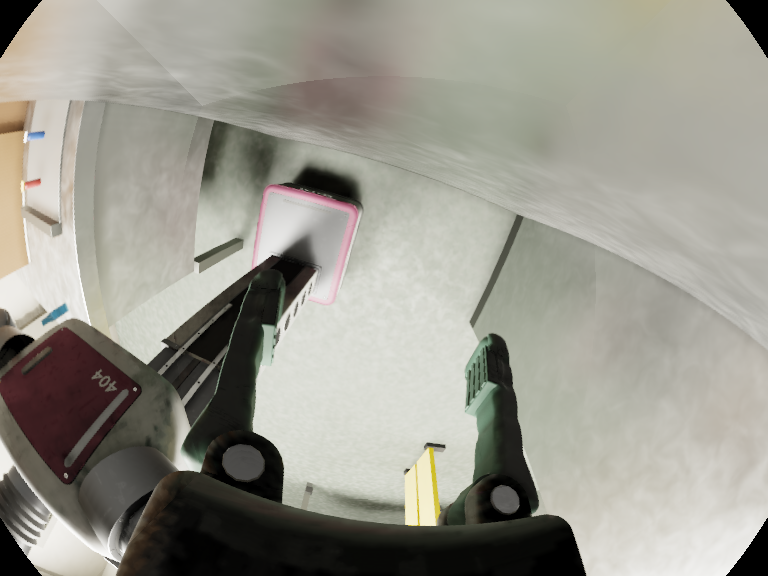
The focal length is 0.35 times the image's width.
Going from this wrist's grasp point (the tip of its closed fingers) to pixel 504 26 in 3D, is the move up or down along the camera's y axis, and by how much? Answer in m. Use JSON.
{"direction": "up", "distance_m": 0.099}

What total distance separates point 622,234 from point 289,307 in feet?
2.475

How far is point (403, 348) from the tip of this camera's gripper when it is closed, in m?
1.345

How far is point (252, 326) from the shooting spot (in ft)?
0.285

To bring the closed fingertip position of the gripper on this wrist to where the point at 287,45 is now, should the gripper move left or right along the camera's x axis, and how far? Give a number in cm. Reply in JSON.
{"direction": "left", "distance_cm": 5.1}

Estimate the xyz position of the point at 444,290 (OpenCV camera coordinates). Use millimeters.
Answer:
(297, 12, 1299)

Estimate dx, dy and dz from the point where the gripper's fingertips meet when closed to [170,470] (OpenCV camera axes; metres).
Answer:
(-0.174, 0.130, 0.000)

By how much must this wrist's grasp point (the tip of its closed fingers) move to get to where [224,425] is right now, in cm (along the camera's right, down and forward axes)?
(-3.7, 1.3, -8.3)

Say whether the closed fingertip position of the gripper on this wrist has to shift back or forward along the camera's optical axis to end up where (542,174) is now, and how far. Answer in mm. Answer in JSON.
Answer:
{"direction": "forward", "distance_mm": 82}

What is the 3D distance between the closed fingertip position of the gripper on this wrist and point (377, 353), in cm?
136.7

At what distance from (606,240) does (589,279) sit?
10.47 inches

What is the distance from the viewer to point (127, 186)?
1.410 feet

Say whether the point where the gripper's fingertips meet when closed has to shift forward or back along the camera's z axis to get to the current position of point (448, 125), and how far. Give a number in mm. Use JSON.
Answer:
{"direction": "forward", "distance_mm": 59}

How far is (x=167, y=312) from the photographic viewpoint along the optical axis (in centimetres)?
142.5

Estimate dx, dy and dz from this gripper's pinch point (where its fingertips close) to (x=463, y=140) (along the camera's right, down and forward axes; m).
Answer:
(0.078, -0.162, 0.092)

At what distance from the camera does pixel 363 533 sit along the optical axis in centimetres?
3.0

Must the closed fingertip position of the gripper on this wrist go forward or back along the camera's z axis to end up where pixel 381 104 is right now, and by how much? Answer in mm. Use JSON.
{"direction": "forward", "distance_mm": 56}

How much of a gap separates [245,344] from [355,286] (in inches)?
48.44

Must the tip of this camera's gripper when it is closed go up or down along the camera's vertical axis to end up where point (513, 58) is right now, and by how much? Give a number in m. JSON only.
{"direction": "up", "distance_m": 0.103}

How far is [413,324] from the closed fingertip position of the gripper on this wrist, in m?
1.265
